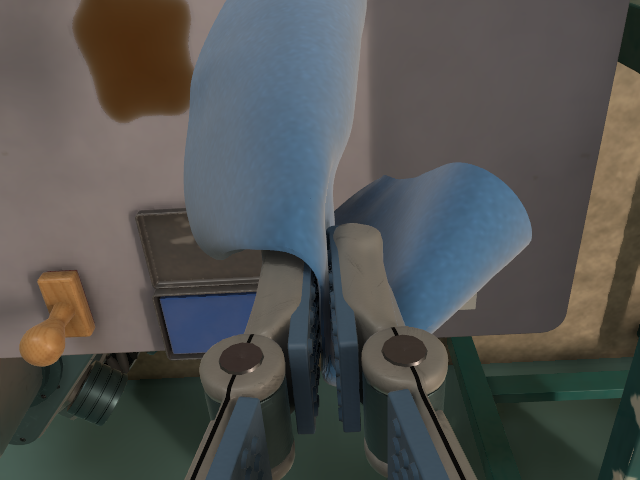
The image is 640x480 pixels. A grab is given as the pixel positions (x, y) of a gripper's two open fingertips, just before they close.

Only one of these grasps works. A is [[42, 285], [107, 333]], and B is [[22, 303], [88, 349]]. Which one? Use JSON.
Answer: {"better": "B", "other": "misses"}

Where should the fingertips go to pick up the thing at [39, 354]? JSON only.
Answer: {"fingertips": [[22, 299], [70, 362]]}

